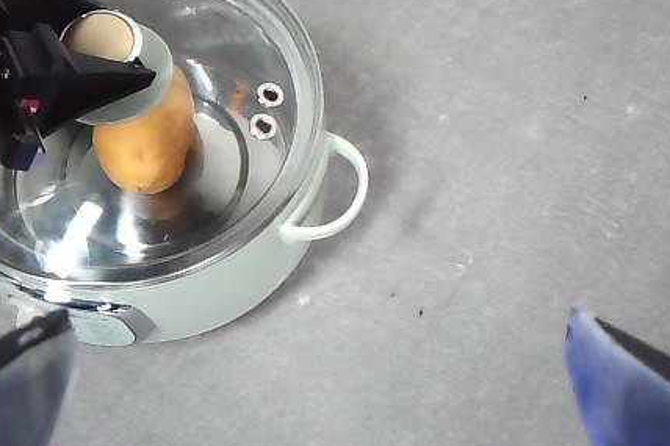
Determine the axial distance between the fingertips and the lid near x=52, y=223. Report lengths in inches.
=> Approximately 13.5 in.
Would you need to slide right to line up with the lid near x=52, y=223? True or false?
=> false
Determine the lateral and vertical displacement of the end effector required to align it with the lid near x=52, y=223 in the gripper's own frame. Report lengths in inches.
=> 7.5 in left, 5.1 in down.
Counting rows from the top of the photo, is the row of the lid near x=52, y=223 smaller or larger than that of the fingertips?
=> Smaller.
